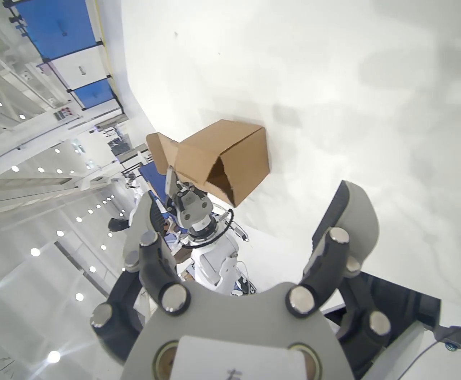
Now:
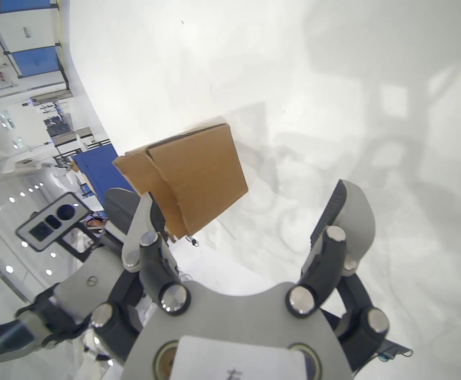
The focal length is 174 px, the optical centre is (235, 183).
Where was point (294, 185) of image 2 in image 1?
[318, 163]
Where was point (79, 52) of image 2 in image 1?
[136, 84]
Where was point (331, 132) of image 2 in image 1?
[336, 117]
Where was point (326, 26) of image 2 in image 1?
[317, 46]
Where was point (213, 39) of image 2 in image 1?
[242, 65]
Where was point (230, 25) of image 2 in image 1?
[252, 54]
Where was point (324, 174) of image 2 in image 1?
[338, 150]
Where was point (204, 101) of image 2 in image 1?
[241, 109]
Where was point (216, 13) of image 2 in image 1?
[241, 47]
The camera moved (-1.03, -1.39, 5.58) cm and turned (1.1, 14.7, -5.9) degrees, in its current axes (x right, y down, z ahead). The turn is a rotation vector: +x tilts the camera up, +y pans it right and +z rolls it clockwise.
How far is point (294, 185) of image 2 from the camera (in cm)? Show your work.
In image 1: (318, 163)
Lens distortion: small
Corrected for the turn = (318, 163) rotated by (-1.1, -14.7, 5.9) degrees = (269, 174)
Parallax in x = 269 - 294 = -25 px
Pixels from centre = 269 - 235 = 34 px
Depth = (focal length × move right - pixels from centre × move ahead) / parallax = (174 × (-1.03) - 34 × 5.58) / (-25) = (-179.22 - 189.72) / (-25) = -368.94 / (-25) = 14.8 cm
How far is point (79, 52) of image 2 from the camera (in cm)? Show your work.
In image 1: (136, 84)
Lens distortion: too large to triangulate
Depth ≈ 43.1 cm
